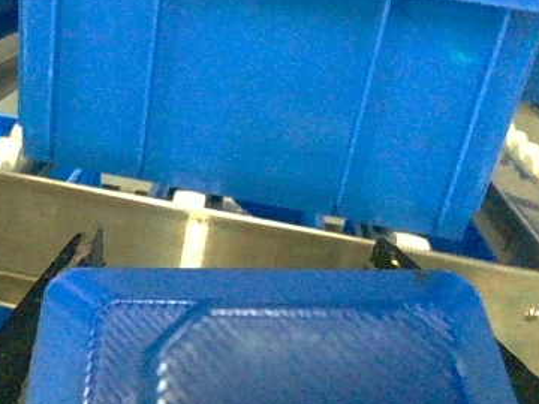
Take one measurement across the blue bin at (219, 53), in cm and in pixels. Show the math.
Real size ≈ 30.8 cm
Edges: (21, 16), (514, 109)
Apparent size = sqrt((514 - 21)^2 + (109 - 16)^2) = 502 px
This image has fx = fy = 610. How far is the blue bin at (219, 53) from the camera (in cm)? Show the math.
Distance from the camera = focal length * real size / apparent size = 610 * 30.8 / 502 = 37.4 cm
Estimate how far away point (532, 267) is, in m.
0.362
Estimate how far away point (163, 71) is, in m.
0.388
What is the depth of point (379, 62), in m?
0.362
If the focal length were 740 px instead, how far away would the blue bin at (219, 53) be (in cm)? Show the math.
Distance from the camera = focal length * real size / apparent size = 740 * 30.8 / 502 = 45.4 cm
